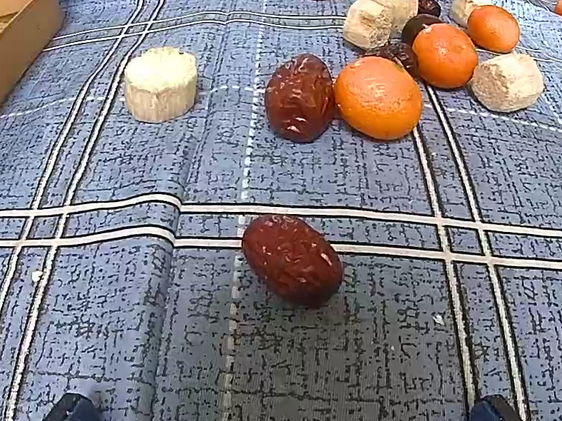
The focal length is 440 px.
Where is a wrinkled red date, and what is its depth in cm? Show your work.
Location: (288, 254)
Edges: (253, 220), (331, 297)
Apparent span = sqrt((331 - 253)**2 + (297 - 220)**2) = 110 px
Real span ~ 3.2 cm
Distance from the camera = focal length * real span / apparent span = 440 * 3.2 / 110 = 12.8 cm
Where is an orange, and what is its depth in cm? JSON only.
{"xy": [375, 93], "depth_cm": 15.1}
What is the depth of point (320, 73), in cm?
16.1
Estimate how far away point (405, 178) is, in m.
0.158
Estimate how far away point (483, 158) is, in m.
0.166
